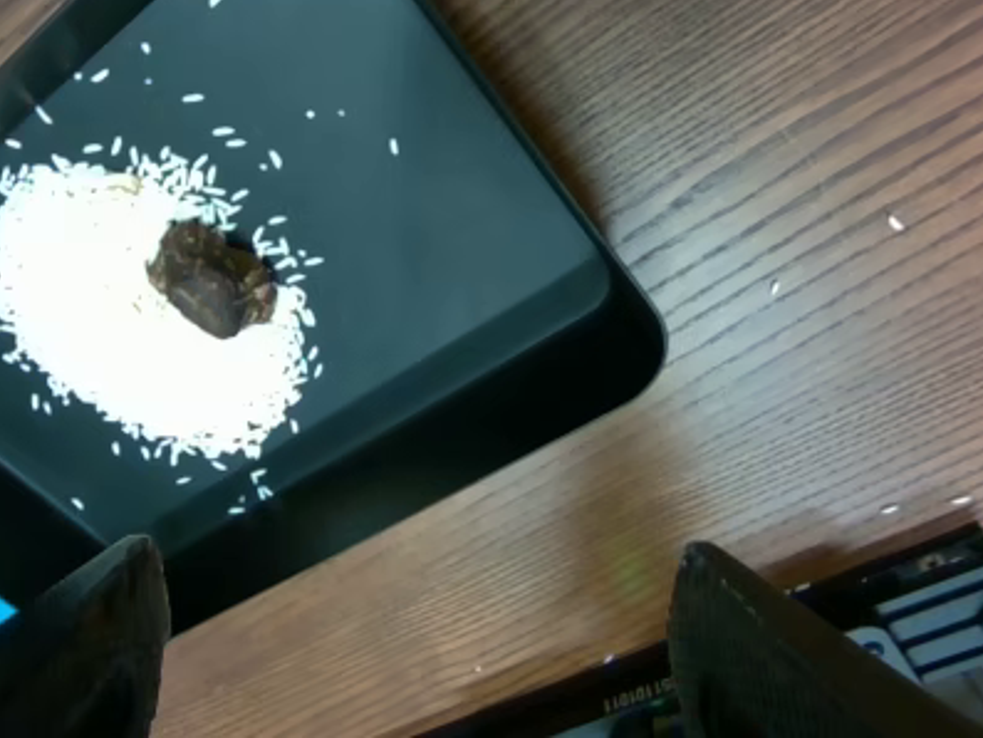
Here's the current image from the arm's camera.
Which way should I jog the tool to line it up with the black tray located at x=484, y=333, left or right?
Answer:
right
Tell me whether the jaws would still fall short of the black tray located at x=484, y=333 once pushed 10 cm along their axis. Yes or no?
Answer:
yes
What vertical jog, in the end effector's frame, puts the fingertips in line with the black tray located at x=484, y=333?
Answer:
down by 6.2 cm
